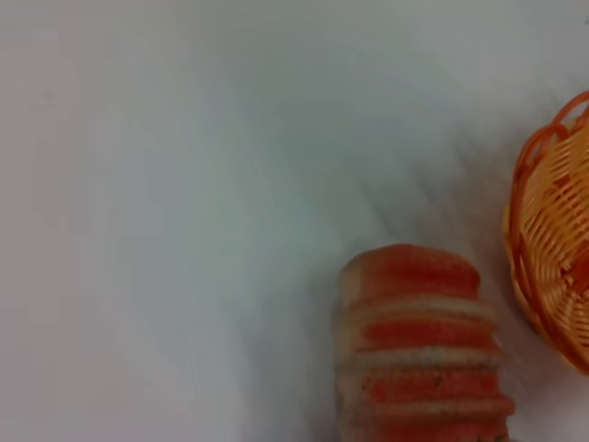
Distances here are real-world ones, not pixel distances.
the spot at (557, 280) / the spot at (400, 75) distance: 112 millimetres.
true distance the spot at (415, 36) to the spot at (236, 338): 170 millimetres.
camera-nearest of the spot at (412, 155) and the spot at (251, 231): The spot at (251, 231).
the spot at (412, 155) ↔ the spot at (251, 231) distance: 83 millimetres.
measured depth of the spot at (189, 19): 239 millimetres.
